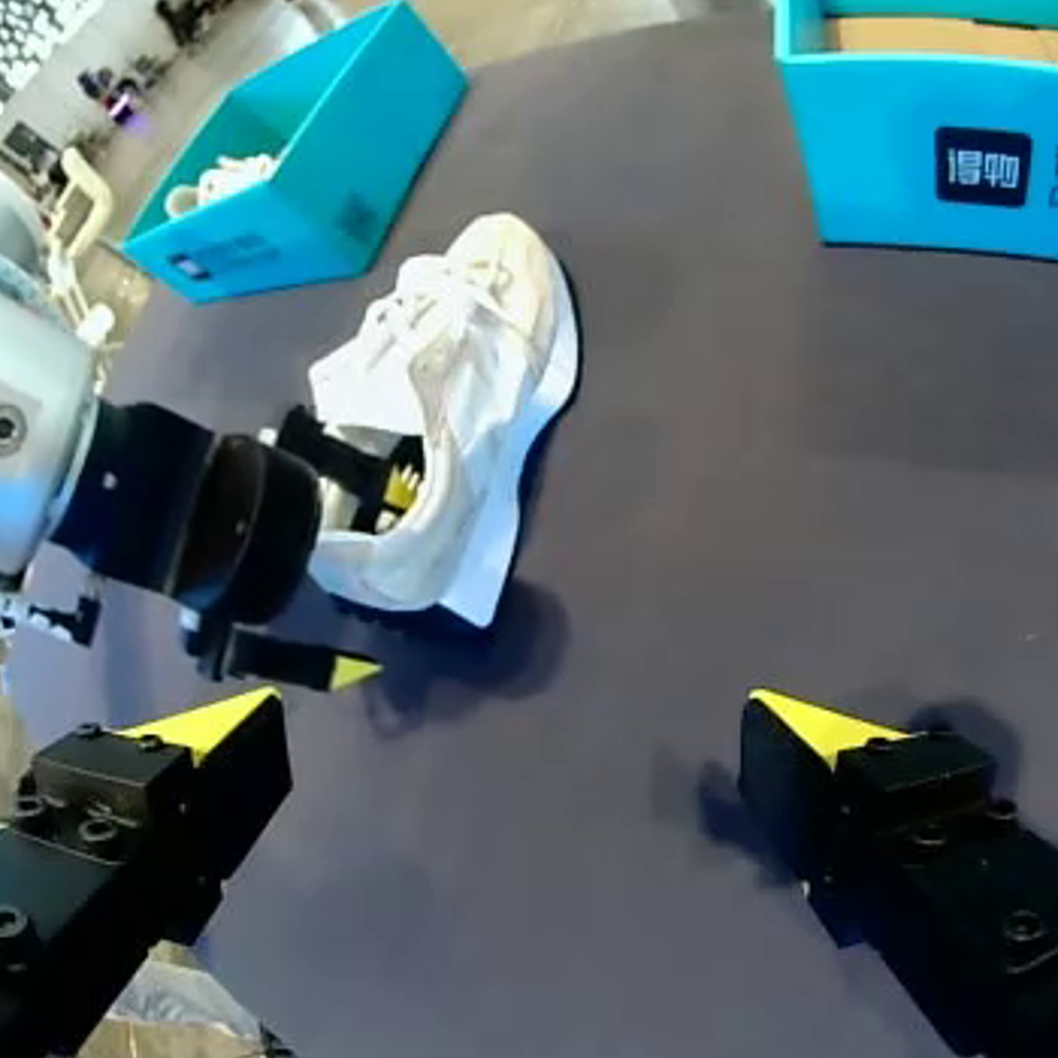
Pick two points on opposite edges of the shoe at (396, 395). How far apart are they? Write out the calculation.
True size ≈ 13.8 cm
Edges: (311, 365), (533, 445)
Size in the image = sqrt((533 - 311)^2 + (445 - 365)^2) = 236 px
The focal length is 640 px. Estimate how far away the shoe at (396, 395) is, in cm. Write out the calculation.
Distance from the camera = focal length * true size / size in the image = 640 * 13.8 / 236 = 37.4 cm
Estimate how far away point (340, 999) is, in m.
0.303
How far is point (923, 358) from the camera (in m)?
0.298
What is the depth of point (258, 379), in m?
0.603
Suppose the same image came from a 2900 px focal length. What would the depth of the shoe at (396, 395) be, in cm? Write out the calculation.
Distance from the camera = focal length * true size / size in the image = 2900 * 13.8 / 236 = 169.6 cm
